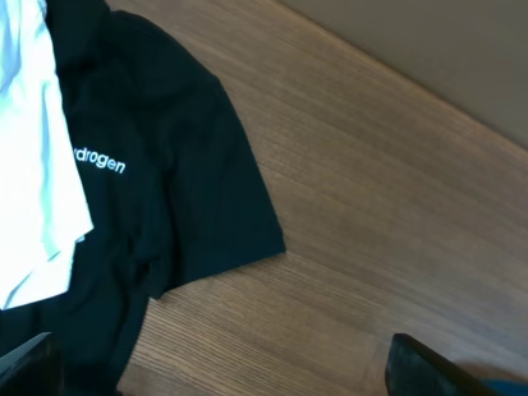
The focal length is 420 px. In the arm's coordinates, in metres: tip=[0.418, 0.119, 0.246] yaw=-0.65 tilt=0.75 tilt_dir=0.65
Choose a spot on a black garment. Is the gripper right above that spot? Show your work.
Black garment: at (183, 215)
Going straight down, the gripper lands at: (151, 326)
Gap right in the picture: about 0.022 m
Gap up in the picture: about 0.093 m
Picture right, in the arm's axes = (cos(yaw), sin(yaw)) = (cos(-0.65), sin(-0.65)) = (0.796, -0.605)
Picture up, in the arm's axes = (-sin(yaw), cos(yaw)) = (0.605, 0.796)
Move = gap right * picture right + gap up * picture up = 0.022 * (0.796, -0.605) + 0.093 * (0.605, 0.796) = (0.074, 0.061) m
Target = tip + move = (0.418, 0.119) + (0.074, 0.061) = (0.492, 0.180) m
Length of the move = sqrt(0.074^2 + 0.061^2) = 0.096 m
Lined up (within 0.02 m)? 0.096 >= 0.02, so no
